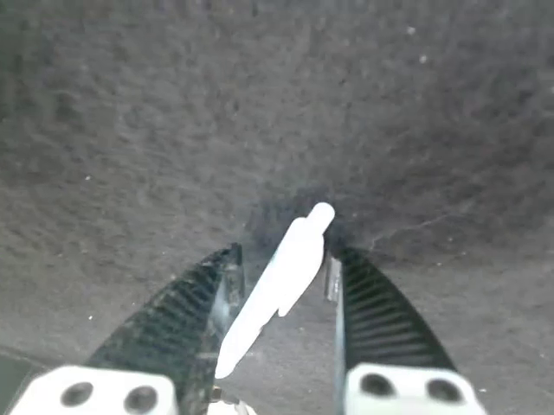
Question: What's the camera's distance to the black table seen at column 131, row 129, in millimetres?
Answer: 98 millimetres.

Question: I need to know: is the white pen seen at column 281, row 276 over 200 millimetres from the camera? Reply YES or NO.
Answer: NO.

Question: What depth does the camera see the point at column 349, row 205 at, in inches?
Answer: 4.1 inches.

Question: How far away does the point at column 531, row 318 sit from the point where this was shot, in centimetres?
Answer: 12.6 centimetres.

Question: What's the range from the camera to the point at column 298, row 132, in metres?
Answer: 0.090 metres.

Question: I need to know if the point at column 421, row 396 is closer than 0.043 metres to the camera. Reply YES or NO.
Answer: NO.

